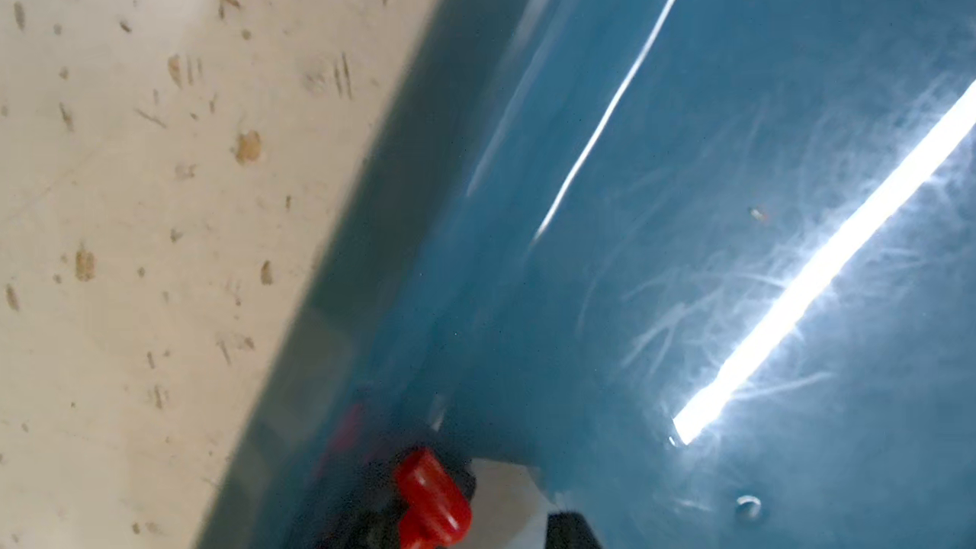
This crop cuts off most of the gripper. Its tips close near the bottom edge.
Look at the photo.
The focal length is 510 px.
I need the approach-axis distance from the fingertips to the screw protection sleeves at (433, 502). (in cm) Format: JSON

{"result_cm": 0.7}

